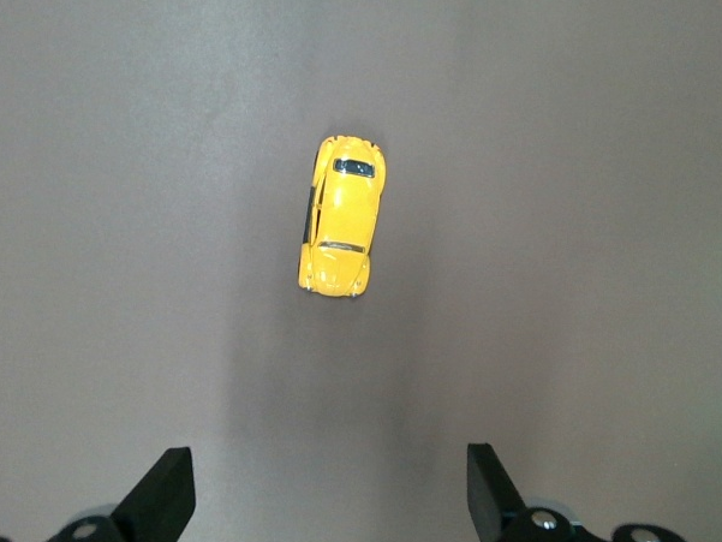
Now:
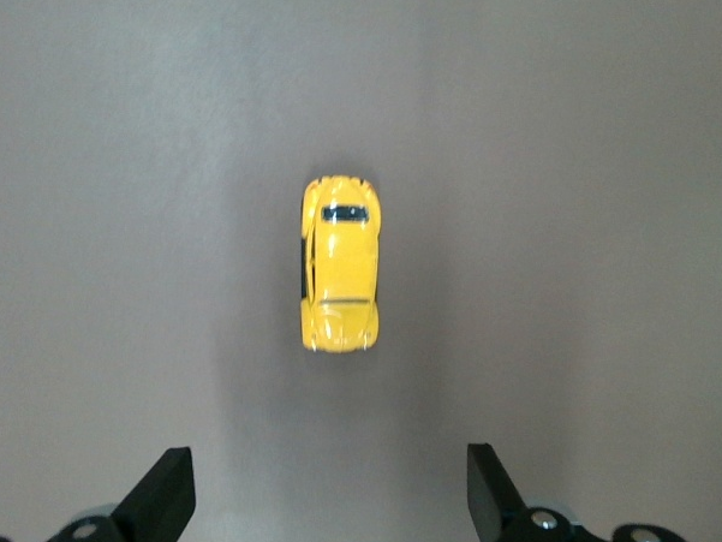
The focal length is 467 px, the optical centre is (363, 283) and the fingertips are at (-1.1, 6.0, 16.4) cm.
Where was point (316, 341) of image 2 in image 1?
[311, 282]
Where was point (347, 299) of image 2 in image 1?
[344, 245]
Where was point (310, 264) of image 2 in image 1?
[316, 209]
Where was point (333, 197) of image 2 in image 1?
[345, 152]
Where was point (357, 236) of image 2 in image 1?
[362, 189]
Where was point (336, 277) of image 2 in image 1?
[337, 223]
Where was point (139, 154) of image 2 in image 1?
[178, 87]
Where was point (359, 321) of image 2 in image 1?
[352, 268]
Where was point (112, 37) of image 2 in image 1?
out of view
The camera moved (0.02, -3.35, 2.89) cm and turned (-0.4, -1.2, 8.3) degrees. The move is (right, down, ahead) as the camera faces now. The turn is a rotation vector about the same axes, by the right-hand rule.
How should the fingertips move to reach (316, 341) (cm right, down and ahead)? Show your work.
Match in image 1: (311, 282)
Lens distortion: small
Corrected for the turn = (311, 282) rotated by (0.4, 1.2, -8.3) degrees = (321, 286)
Disparity in y = 286 - 341 = -55 px
Pixels from centre = 286 - 283 = 3 px
Depth = (focal length · move down - pixels from centre · move ahead) / disparity = (467 · (-3.35) - 3 · 2.89) / (-55) = (-1564.45 - 8.67) / (-55) = -1573.12 / (-55) = 28.6 cm
Right of the camera = (x - centre x) · depth / focal length = (316 - 363) · 28.6 / 467 = -2.9 cm
Down from the camera = (y - centre y) · depth / focal length = (341 - 283) · 28.6 / 467 = 3.6 cm
Offset = (right, down, depth) - fingertips = (-2.9, 3.6, 28.6) - (-1.1, 6.0, 16.4) = (-1.8, -2.4, 12.2) cm
Between the fingers? no
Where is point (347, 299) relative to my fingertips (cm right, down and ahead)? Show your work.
Match in image 1: (344, 245)
Lens distortion: small
Corrected for the turn = (344, 245) rotated by (0.4, 1.2, -8.3) degrees = (348, 244)
Disparity in y = 244 - 299 = -55 px
Pixels from centre = 244 - 283 = -39 px
Depth = (focal length · move down - pixels from centre · move ahead) / disparity = (467 · (-3.35) - (-39) · 2.89) / (-55) = (-1564.45 - (-112.71)) / (-55) = -1451.74 / (-55) = 26.4 cm
Right of the camera = (x - centre x) · depth / focal length = (347 - 363) · 26.4 / 467 = -0.9 cm
Down from the camera = (y - centre y) · depth / focal length = (299 - 283) · 26.4 / 467 = 0.9 cm
Offset = (right, down, depth) - fingertips = (-0.9, 0.9, 26.4) - (-1.1, 6.0, 16.4) = (0.2, -5.1, 10.0) cm
Between the fingers? no
